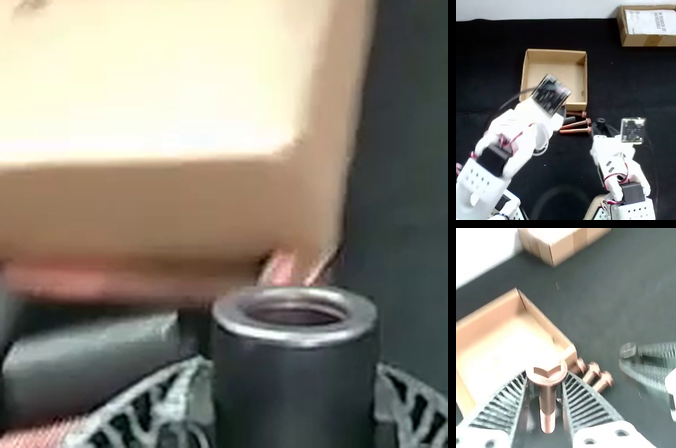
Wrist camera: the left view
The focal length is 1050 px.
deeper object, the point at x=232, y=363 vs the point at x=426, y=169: point at x=426, y=169
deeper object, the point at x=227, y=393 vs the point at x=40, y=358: point at x=40, y=358
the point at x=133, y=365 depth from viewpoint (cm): 22.0
